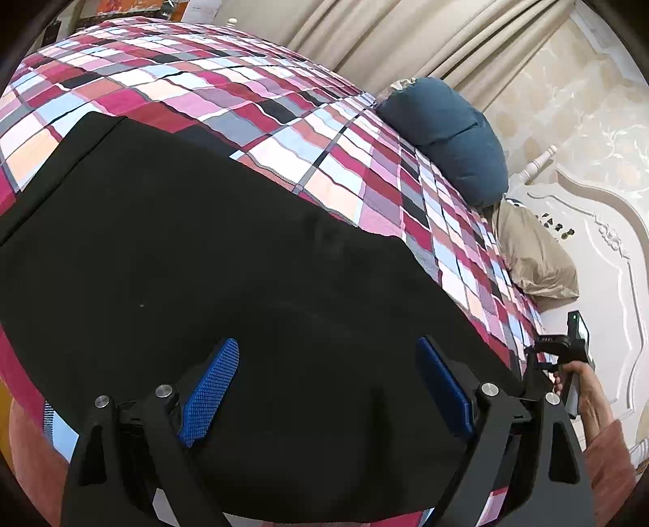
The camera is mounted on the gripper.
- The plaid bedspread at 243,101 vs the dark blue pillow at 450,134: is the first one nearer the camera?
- Yes.
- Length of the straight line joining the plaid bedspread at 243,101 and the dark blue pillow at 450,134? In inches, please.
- The distance is about 26.2 inches.
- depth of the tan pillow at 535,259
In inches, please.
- 22.6 inches from the camera.
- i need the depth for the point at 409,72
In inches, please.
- The camera is 42.5 inches from the point at 409,72.
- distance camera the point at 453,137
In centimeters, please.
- Approximately 64.4 centimeters.
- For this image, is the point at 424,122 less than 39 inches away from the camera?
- Yes.
